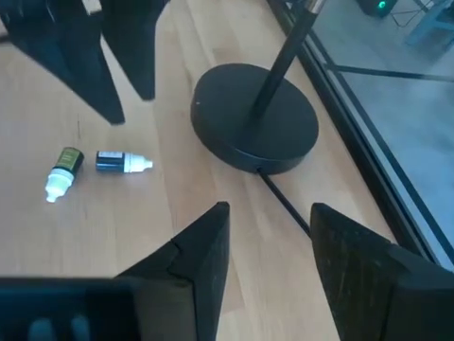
how far do the fingers have to go forward to get to the dark bottle at (122, 163)

Around 16.0 cm to go.

My fingers vs the dark bottle at (122, 163): how far apart, left to right?

That's 11.3 cm to the left.

